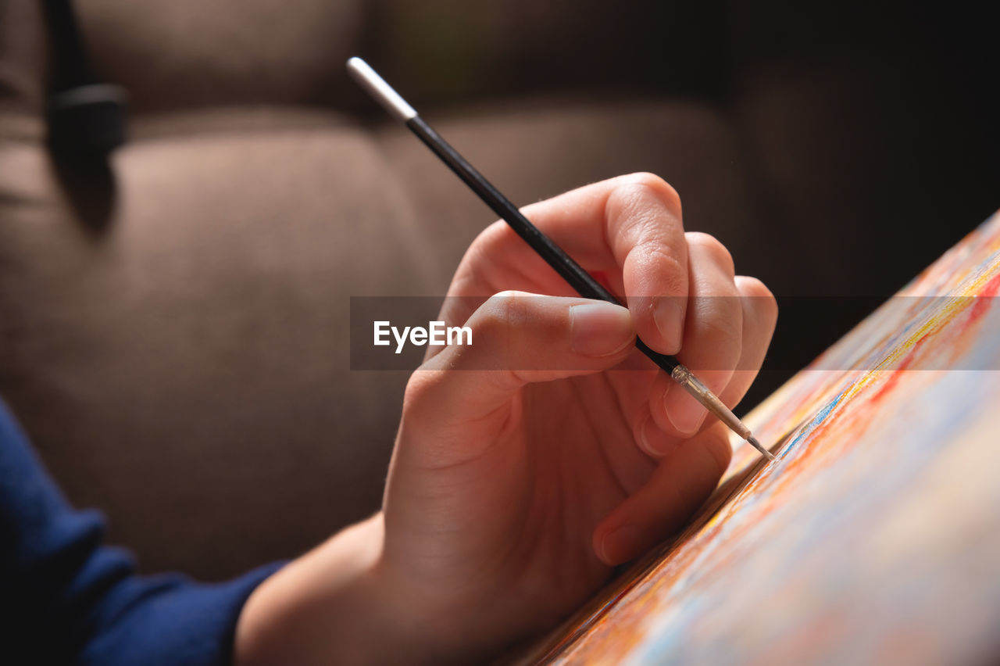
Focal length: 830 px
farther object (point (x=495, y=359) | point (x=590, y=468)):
point (x=590, y=468)
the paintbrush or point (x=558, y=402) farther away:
point (x=558, y=402)
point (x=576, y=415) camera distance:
27.9 centimeters
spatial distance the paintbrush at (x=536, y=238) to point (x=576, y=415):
7.7 centimeters
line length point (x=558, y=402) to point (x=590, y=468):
2.4 centimeters
